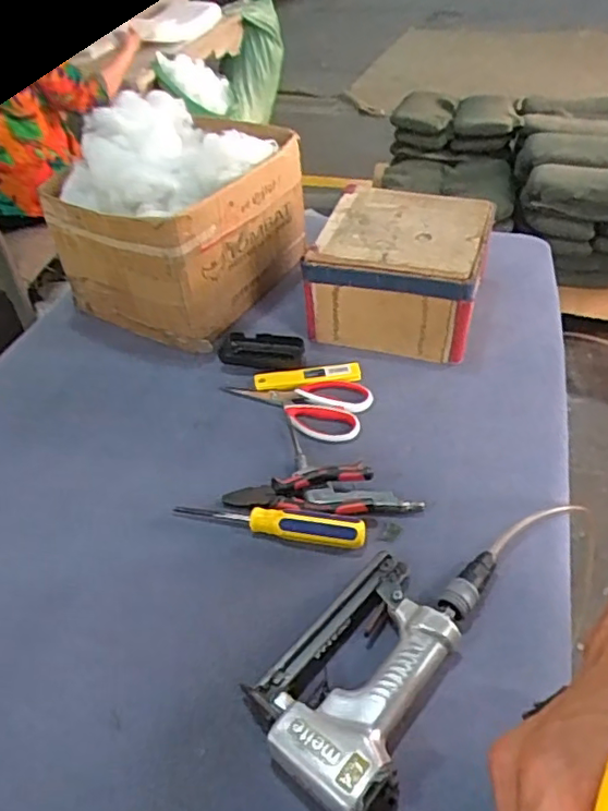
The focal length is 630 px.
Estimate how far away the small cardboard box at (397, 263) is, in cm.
85.6
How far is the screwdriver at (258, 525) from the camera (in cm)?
63.0
